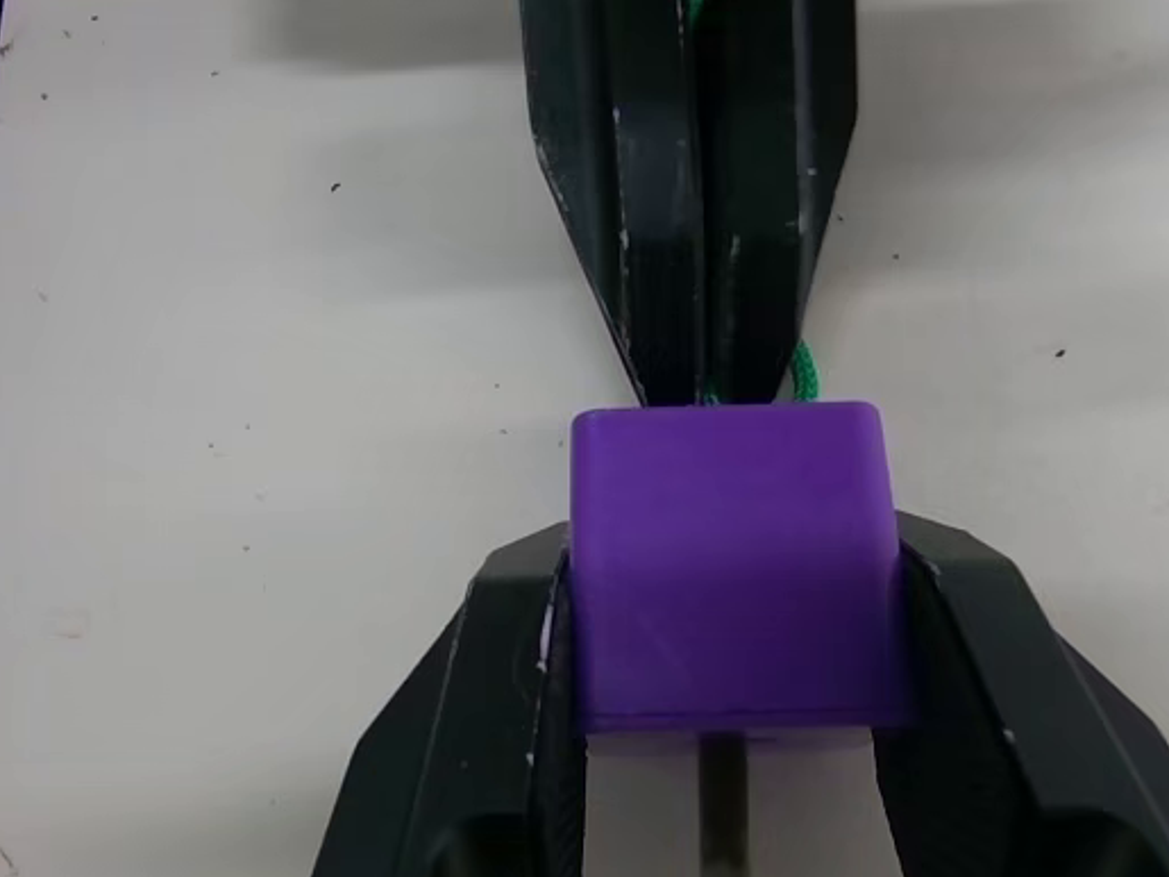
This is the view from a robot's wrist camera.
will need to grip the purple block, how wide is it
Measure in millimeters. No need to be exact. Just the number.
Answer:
29
